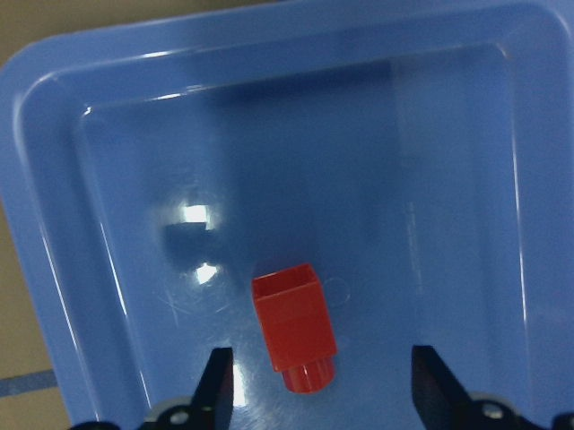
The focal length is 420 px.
<question>How much farther into the scene does the surface at (523, 296) lie than the tray near (55, 225)? (Unit: cm) Roughly is fine. Reply in plain English.</question>
<answer>About 4cm.</answer>
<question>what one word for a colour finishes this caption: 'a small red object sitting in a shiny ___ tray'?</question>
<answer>blue</answer>
<question>Depth to the surface at (386, 346), please. (Unit: cm) Roughly is fine. Reply in plain English.</question>
<answer>The surface at (386, 346) sits about 24cm away.</answer>
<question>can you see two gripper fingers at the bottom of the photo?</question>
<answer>yes, two dark ones</answer>
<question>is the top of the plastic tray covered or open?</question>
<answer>it's open, with nothing covering it.</answer>
